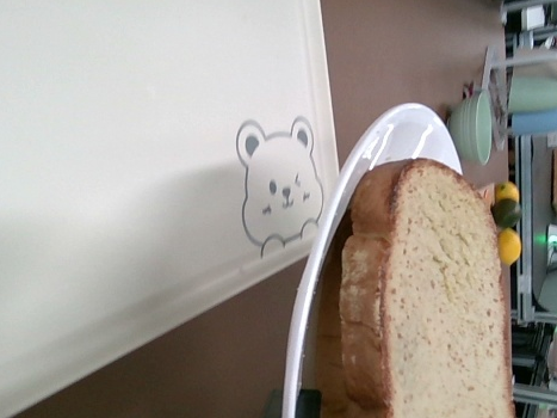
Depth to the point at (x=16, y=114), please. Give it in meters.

about 0.215 meters

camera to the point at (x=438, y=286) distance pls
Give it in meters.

about 0.171 meters

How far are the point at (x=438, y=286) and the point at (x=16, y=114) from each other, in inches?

about 7.6 inches

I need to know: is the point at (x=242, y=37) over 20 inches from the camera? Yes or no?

no

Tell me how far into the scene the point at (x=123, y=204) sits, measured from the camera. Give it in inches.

about 10.1 inches

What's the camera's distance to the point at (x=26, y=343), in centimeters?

about 21.0 centimeters

